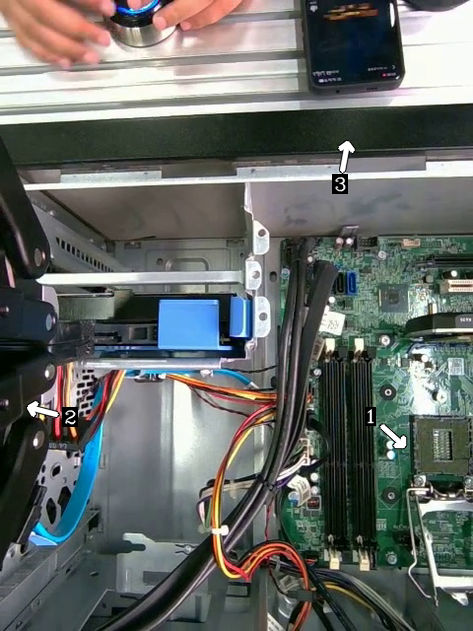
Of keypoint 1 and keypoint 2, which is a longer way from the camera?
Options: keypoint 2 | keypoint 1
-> keypoint 1
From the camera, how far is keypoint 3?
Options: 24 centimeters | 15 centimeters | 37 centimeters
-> 15 centimeters
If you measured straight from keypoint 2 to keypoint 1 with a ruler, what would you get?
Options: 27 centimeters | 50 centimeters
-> 27 centimeters
